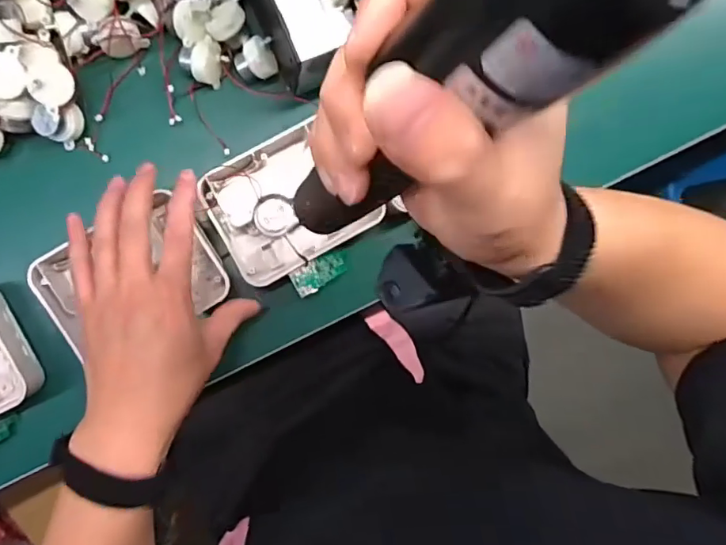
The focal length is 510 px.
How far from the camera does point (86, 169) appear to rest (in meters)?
0.405

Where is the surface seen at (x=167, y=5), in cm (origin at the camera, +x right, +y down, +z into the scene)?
(-15.6, -21.2, 39.2)

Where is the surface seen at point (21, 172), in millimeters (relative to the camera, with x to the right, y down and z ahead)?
(-280, -82, 394)

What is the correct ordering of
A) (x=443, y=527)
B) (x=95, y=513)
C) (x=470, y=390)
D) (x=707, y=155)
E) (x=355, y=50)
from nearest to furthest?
(x=355, y=50), (x=95, y=513), (x=443, y=527), (x=470, y=390), (x=707, y=155)

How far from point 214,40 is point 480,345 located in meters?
0.400

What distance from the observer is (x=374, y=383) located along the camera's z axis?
0.469 m

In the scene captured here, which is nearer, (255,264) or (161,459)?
(161,459)

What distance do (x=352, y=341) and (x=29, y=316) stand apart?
0.307 m

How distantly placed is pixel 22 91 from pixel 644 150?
0.600 metres

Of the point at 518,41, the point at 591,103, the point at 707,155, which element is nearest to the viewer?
the point at 518,41

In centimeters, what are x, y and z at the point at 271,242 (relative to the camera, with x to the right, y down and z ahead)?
(-7.8, -2.5, 42.1)

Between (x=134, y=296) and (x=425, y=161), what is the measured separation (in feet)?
0.794

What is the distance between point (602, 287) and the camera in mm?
291

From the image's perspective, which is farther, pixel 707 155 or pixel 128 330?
pixel 707 155

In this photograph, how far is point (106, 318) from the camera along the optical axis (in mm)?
308

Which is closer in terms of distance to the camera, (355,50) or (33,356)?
(355,50)

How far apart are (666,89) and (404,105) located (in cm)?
54.1

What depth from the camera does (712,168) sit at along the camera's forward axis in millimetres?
1038

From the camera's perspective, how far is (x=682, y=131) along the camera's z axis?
54.9cm

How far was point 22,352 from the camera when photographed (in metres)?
0.381

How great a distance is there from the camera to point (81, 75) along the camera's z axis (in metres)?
0.395

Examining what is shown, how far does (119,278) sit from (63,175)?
15.3 cm

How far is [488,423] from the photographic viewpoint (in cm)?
45.5
